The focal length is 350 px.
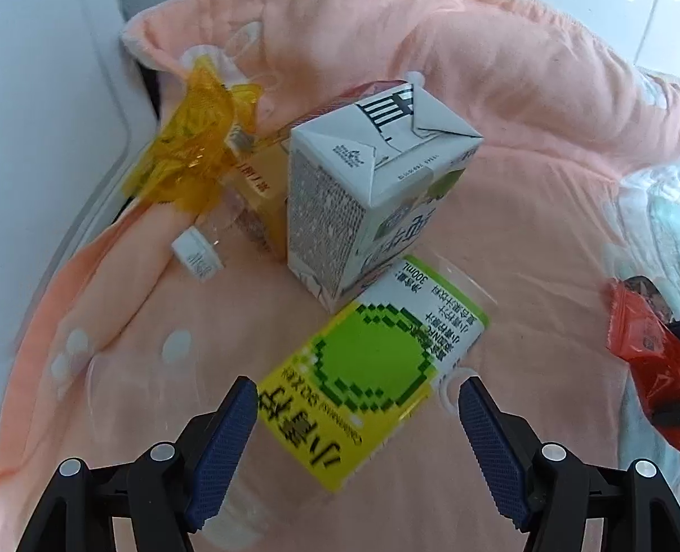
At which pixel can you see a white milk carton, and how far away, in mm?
(373, 194), 102 mm

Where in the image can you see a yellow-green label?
(373, 374)

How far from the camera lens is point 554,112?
21.4 centimetres

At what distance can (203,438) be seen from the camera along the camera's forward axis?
0.254 ft

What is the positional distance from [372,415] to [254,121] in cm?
19.4

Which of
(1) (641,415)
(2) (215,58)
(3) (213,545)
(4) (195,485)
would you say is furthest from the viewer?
(2) (215,58)

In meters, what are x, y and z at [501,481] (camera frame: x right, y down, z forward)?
(0.040, 0.052, 0.069)

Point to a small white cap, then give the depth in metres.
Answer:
[198,256], 0.171 metres

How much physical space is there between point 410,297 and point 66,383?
0.200 meters

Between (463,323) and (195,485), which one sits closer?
(195,485)

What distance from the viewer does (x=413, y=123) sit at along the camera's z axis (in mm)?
120

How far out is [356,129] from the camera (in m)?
0.113

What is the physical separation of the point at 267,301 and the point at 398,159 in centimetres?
11.8

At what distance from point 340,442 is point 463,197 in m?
0.195

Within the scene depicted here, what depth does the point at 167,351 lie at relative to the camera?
179mm

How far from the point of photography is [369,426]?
4.72 inches

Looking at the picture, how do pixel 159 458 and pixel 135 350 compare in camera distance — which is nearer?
pixel 159 458

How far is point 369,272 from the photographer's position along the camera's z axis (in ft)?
0.516

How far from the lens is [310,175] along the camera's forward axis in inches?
4.51

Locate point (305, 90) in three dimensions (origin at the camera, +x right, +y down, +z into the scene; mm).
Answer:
(-28, -141, 237)
